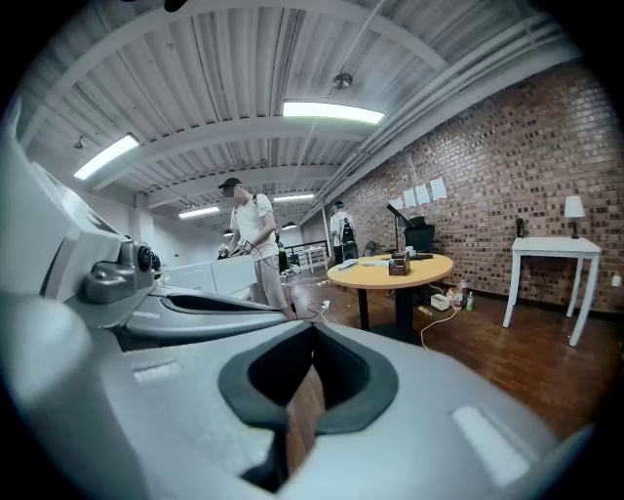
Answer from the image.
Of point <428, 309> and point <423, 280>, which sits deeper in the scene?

point <428, 309>

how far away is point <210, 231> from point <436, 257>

about 21.6 feet

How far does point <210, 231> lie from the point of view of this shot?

about 16.8 feet

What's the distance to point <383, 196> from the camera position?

about 9.4 feet

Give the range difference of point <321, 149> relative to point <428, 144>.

about 4.4 feet

